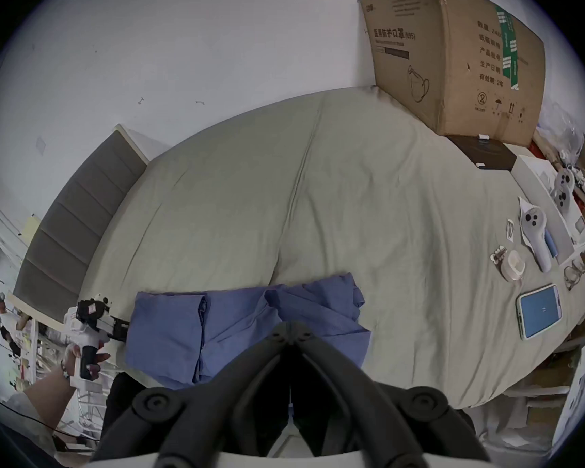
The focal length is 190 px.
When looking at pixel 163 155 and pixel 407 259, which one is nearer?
pixel 407 259

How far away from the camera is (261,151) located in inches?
21.37

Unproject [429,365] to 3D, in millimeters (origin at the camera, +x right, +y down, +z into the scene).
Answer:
(174, 162, 164)

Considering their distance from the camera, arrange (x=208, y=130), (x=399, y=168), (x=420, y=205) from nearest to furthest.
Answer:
(x=420, y=205)
(x=399, y=168)
(x=208, y=130)

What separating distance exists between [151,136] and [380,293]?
4.755ft

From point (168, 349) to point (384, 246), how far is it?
0.406 metres

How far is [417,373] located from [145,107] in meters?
1.518

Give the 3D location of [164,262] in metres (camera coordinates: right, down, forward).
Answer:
(-0.307, 0.064, 0.394)

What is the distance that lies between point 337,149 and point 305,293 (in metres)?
0.364

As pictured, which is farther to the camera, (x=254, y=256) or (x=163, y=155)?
(x=163, y=155)

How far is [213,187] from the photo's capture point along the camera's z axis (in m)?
0.503

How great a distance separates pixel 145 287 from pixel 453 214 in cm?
67.2

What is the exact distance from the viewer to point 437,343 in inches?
6.95

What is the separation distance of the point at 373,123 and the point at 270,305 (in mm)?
572

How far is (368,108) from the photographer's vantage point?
0.571m

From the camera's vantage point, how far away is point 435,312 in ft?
0.656

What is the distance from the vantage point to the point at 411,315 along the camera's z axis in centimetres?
20.9

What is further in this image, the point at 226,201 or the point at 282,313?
the point at 226,201

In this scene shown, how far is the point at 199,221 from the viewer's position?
43.6 centimetres

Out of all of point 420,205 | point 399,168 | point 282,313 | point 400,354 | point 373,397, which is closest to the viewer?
point 373,397

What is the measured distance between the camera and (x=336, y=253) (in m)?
0.291

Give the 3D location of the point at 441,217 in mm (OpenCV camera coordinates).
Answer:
(260, -32, 273)

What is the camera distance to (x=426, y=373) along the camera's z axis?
16.0 cm
